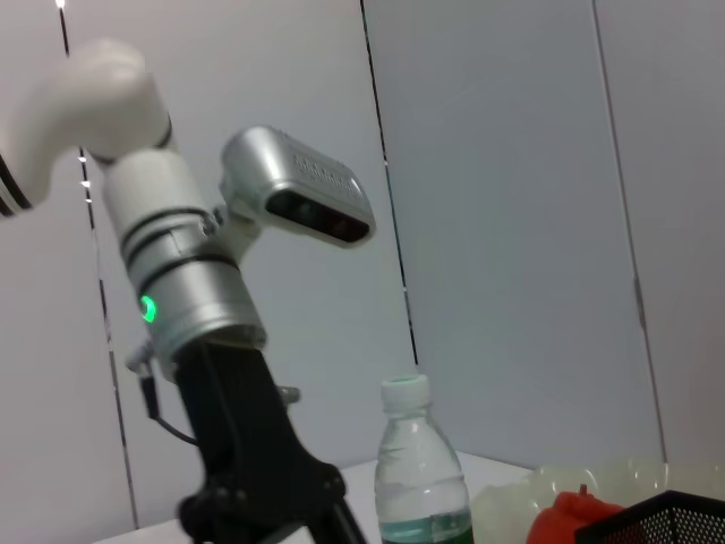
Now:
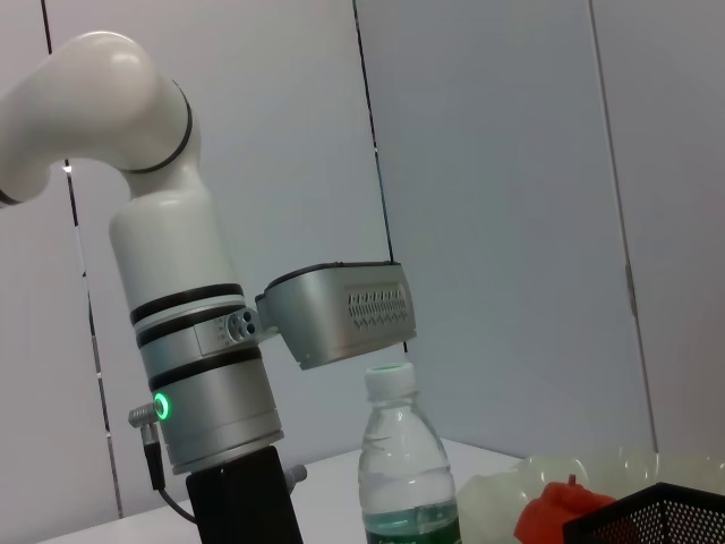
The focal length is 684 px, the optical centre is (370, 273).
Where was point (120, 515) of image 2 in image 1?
[136, 525]
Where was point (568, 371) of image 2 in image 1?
[577, 382]
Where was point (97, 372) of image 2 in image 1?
[114, 385]
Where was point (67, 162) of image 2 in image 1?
[85, 176]
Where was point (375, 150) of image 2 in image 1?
[385, 163]
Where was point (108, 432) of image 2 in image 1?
[124, 445]
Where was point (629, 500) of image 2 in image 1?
[638, 507]
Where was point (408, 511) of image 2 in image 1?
[423, 520]
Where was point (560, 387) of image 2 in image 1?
[569, 398]
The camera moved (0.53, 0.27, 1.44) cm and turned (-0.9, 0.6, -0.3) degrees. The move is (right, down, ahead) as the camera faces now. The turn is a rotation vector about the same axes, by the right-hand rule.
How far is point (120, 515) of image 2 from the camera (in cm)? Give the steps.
Same point in image 1: (136, 525)
Lens distortion: small
Corrected for the turn = (136, 525) rotated by (0.9, -0.6, 0.3) degrees = (128, 513)
Parallax in x = 128 − 120 = 8 px, too small to triangulate
Estimated depth ≈ 82.4 cm
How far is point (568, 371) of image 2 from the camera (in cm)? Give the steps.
Same point in image 1: (577, 382)
Lens distortion: small
Corrected for the turn = (577, 382) rotated by (0.9, -0.6, 0.3) degrees = (568, 372)
Parallax in y = 372 − 371 = 1 px, too small to triangulate
Estimated depth ≈ 72.4 cm
